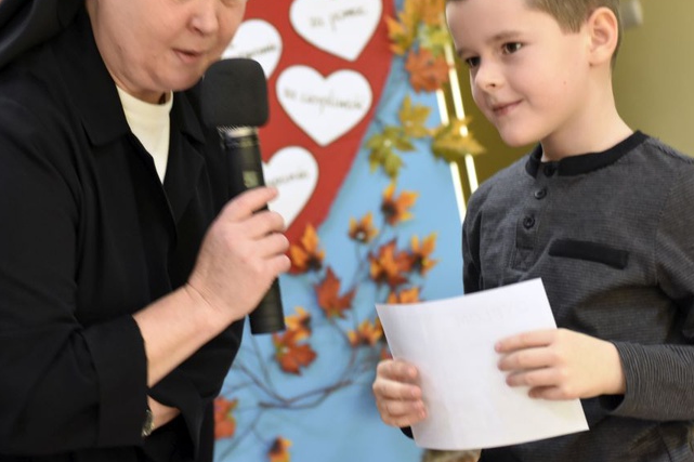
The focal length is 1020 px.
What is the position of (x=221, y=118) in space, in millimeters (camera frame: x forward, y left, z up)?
(1527, 187, 168)

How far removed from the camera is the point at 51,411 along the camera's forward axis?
1.33m

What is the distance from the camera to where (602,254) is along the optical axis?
1.54m

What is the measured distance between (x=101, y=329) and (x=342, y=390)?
6.38 ft

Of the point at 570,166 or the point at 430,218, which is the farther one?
the point at 430,218

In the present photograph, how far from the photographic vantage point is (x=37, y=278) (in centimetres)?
135

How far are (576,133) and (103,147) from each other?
2.44 feet

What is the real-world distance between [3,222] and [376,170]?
2.11 meters

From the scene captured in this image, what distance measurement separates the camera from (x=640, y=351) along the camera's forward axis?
1.47 metres

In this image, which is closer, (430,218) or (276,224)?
(276,224)

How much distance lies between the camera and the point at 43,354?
132cm

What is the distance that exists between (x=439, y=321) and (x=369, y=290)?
188 centimetres

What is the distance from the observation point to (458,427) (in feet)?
4.95

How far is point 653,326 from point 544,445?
0.24 m

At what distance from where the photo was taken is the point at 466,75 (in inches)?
230

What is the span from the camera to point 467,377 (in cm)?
149

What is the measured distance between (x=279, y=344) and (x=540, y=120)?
174 cm

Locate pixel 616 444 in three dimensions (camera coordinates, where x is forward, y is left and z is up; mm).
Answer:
(1519, -399, -316)

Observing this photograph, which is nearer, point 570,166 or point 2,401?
point 2,401

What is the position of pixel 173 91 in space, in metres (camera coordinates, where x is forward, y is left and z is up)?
(1.69, 0.29, 0.23)

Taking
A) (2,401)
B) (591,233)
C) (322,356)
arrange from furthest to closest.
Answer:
(322,356) → (591,233) → (2,401)

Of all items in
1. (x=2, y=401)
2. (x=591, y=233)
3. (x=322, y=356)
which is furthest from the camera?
(x=322, y=356)

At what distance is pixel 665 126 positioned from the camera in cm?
489
